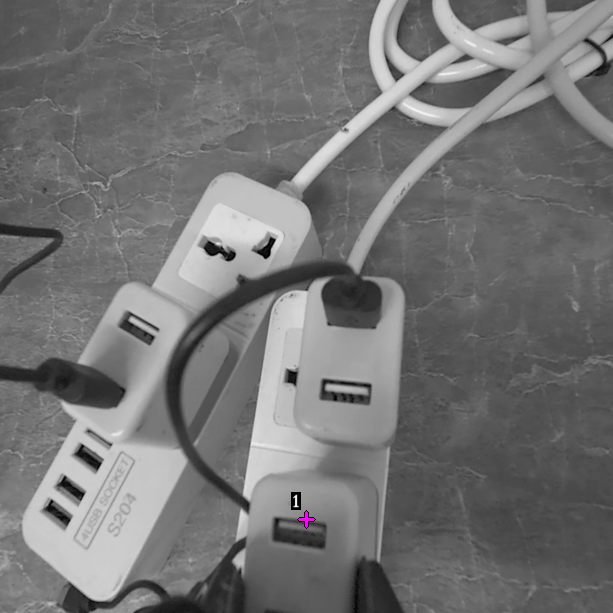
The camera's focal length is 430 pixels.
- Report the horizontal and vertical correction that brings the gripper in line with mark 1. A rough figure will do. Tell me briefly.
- Slide 2 millimetres to the right and 17 millimetres up.
